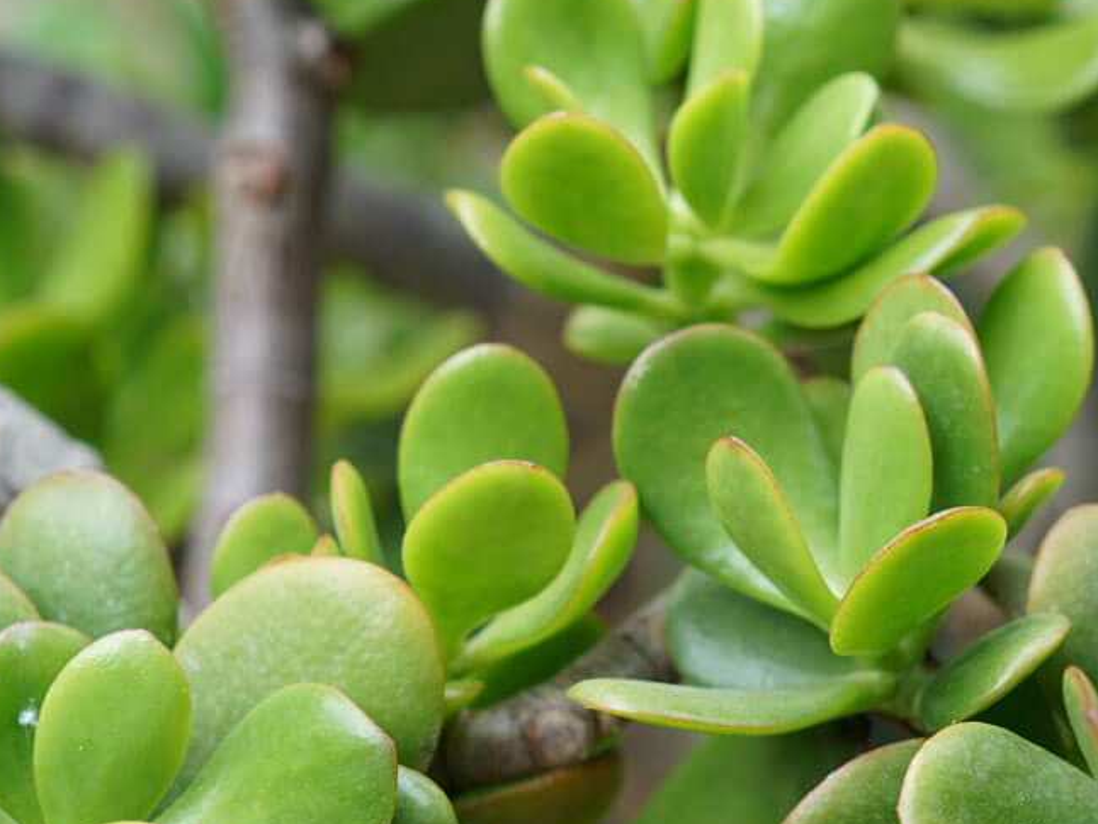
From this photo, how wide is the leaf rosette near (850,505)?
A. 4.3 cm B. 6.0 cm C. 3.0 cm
B
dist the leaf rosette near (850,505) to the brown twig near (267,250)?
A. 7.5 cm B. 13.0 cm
B
